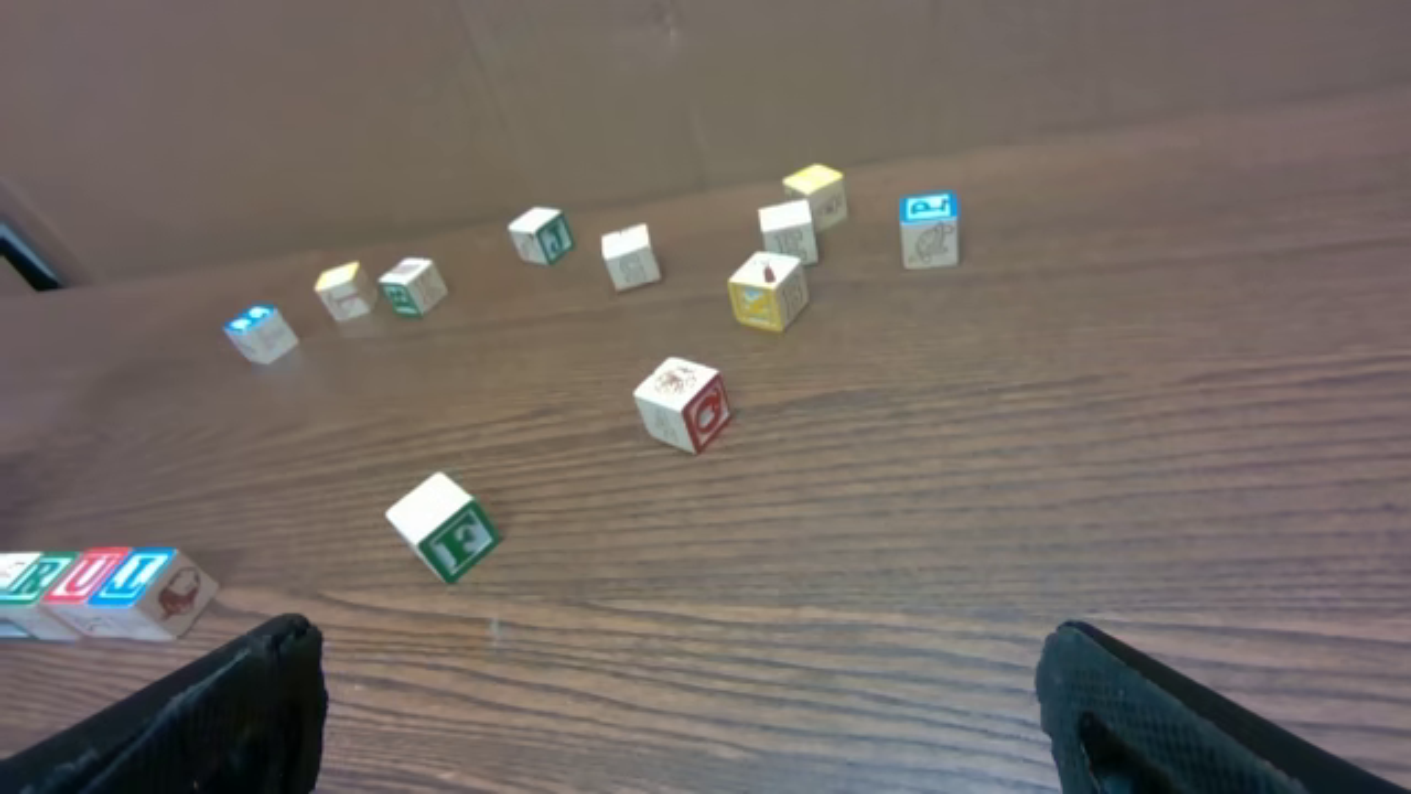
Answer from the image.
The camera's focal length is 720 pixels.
Q1. How much jaw opening does the pale cube at (x=684, y=404) require? [cm] No need to be exact.
A1. 4

Q2. How far does the pale cube at (x=684, y=404) lie from the point of view of this shot? [cm] No need to be exact.
A2. 32

